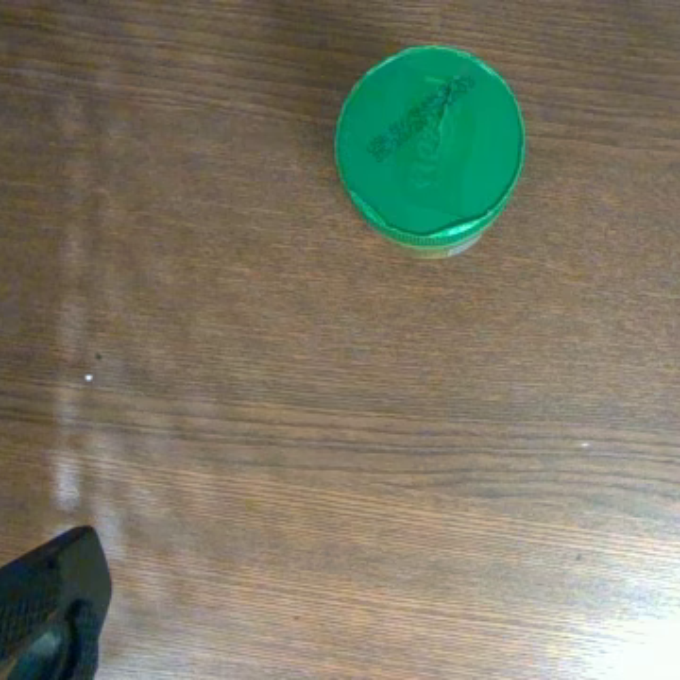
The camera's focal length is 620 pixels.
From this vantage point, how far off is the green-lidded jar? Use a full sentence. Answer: The distance from the camera to the green-lidded jar is 21.0 centimeters.
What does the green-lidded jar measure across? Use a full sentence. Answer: To fit around the green-lidded jar, the fingers should spread 6.6 centimeters.
